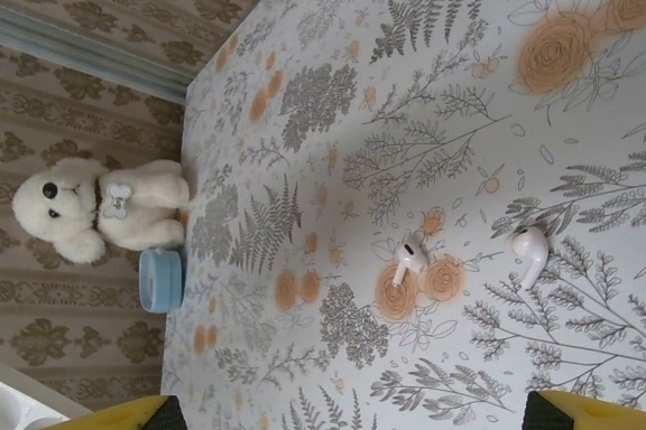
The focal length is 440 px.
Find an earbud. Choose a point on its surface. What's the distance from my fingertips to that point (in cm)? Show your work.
Where the fingertips would meet: pixel (355, 413), depth ≈ 9.3 cm
Earbud: pixel (529, 244), depth ≈ 22.1 cm
Forward = object depth − fingertip depth = 22.1 − 9.3 = 12.8 cm
Right of the fingertips ≈ 9.0 cm
Down from the fingertips ≈ -3.7 cm
Straight-line distance = √(forward² + right² + down²) = √(12.8² + 9.0² + (-3.7)²) = 16.1 cm
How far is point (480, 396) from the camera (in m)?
0.245
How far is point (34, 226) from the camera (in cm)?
60.4
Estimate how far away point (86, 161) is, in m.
0.647
